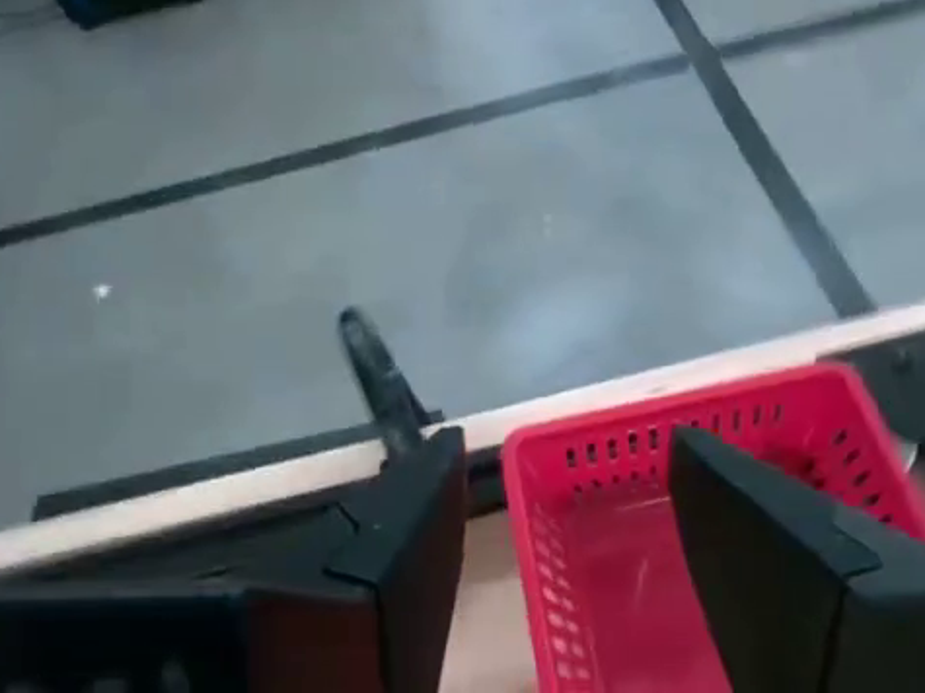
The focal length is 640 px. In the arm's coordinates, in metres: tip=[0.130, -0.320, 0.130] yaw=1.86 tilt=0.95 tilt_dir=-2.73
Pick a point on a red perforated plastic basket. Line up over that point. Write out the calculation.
Red perforated plastic basket: pixel (631, 569)
Spot straight below the gripper: (612, 606)
Gap right in the picture ≈ 0.008 m
Gap up in the picture ≈ 0.012 m
Picture right, in the arm's axes = (cos(yaw), sin(yaw)) = (cos(1.86), sin(1.86)) = (-0.285, 0.958)
Picture up, in the arm's axes = (-sin(yaw), cos(yaw)) = (-0.958, -0.285)
Move = gap right · picture right + gap up · picture up = 0.008 · (-0.285, 0.958) + 0.012 · (-0.958, -0.285) = (-0.014, 0.004) m
Target = tip + move = (0.130, -0.320) + (-0.014, 0.004) = (0.116, -0.316) m
Distance to move = √((-0.014)² + 0.004²) = 0.015 m
Lined up before the move (within 0.02 m)? 0.015 < 0.02, so yes
